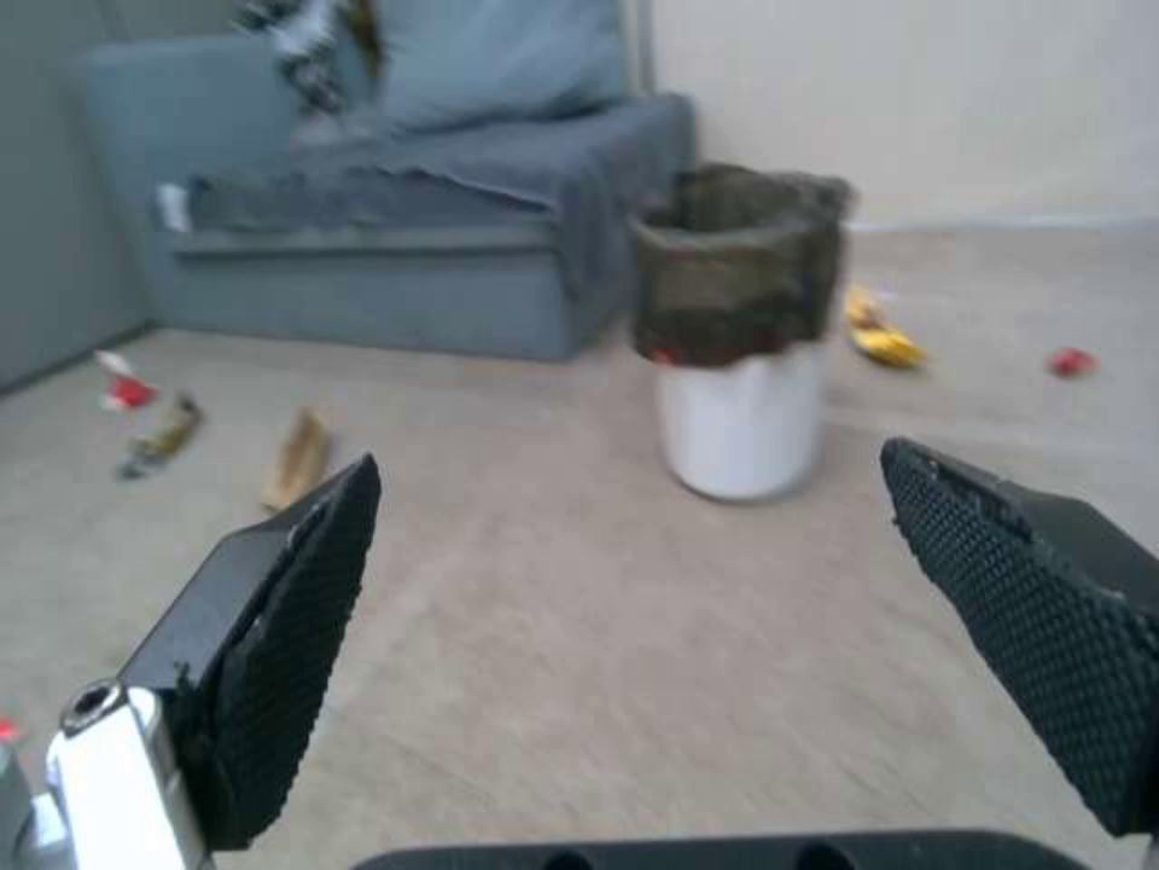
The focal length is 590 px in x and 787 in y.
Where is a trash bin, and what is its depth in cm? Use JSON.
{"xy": [743, 251], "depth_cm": 61.9}
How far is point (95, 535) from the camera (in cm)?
85.4
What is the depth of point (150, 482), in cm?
96.5
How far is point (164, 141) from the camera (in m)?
1.57
